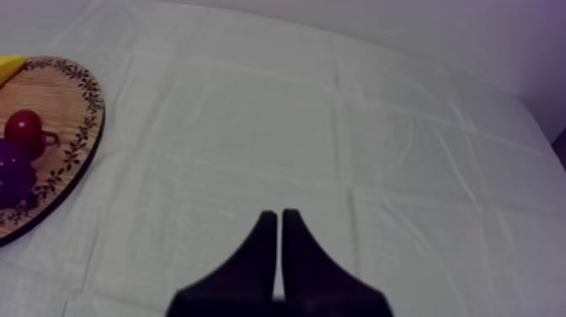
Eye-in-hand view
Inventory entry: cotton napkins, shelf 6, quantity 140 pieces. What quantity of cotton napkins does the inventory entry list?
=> 140 pieces
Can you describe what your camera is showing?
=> Dark gripper fingers reach over a table with a creased white covering, and a round, leaf-patterned wooden board holding red, purple and yellow items is partly visible at the left.
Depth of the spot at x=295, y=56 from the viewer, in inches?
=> 20
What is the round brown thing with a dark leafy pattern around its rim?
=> It looks like a round wooden board or plate.
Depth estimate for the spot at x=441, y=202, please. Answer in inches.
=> 15
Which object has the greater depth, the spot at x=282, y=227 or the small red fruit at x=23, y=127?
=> small red fruit at x=23, y=127
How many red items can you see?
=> I can see one red item.
